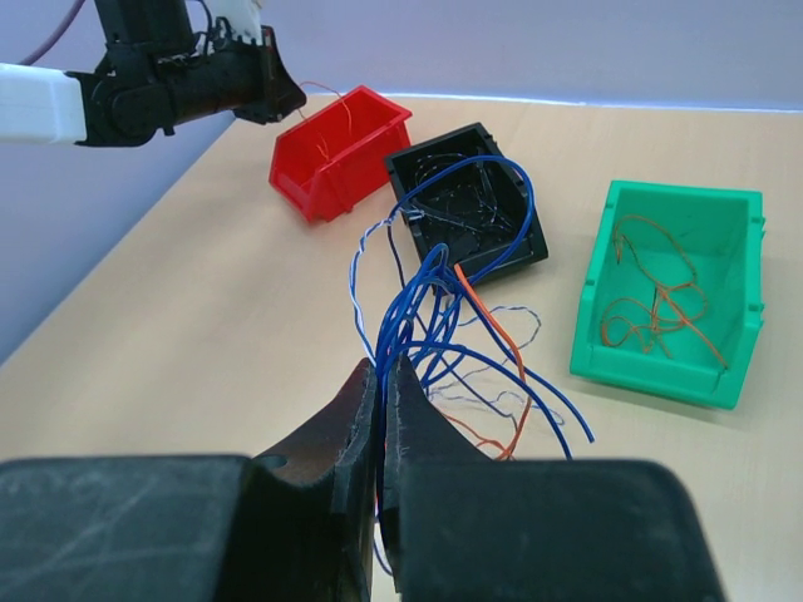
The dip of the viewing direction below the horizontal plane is 50 degrees.
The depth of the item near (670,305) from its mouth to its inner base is 7.4 centimetres.
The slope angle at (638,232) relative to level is 86 degrees.
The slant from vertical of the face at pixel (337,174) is 6 degrees.
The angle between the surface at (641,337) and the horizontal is 2 degrees.
